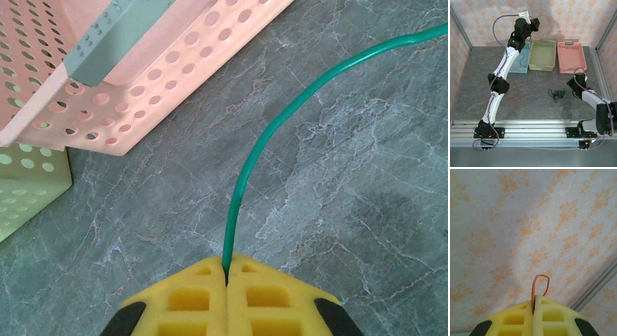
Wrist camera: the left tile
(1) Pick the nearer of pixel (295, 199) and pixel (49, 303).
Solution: pixel (295, 199)
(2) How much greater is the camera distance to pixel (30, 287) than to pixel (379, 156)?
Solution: ~114 mm
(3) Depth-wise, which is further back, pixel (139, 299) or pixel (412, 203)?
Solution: pixel (412, 203)
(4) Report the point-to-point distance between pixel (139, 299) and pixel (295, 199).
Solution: ~101 mm
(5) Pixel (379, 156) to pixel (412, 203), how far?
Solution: ~25 mm
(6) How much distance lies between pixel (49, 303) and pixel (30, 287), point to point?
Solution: ~33 mm
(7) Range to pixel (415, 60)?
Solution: ~131 mm
